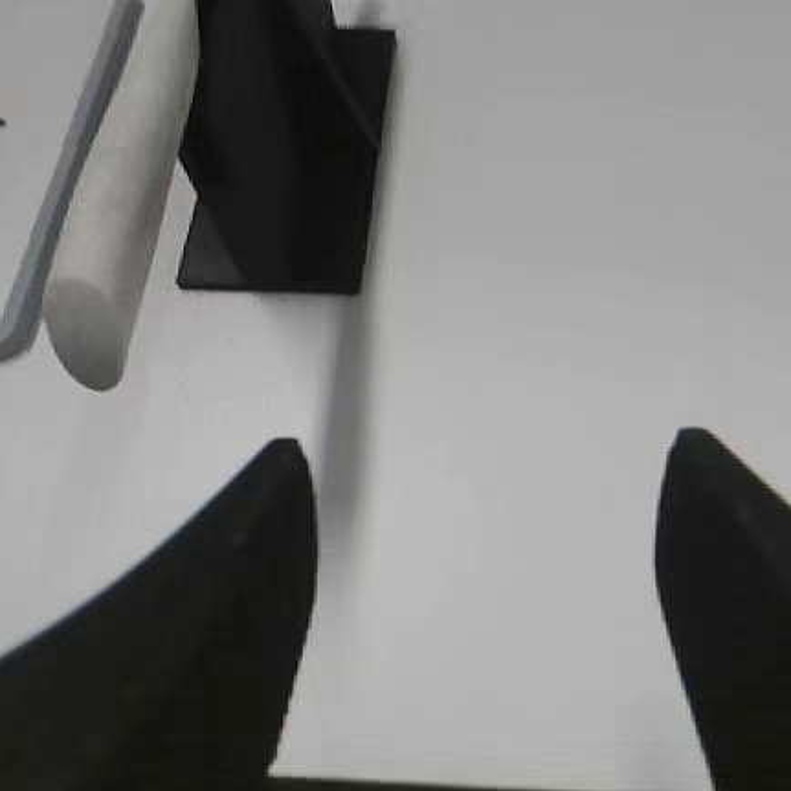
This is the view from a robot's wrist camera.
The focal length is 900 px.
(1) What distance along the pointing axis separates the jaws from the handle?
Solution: 12.5 centimetres.
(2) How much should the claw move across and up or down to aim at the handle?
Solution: Left: 9.2 centimetres / up: 0.4 centimetres.
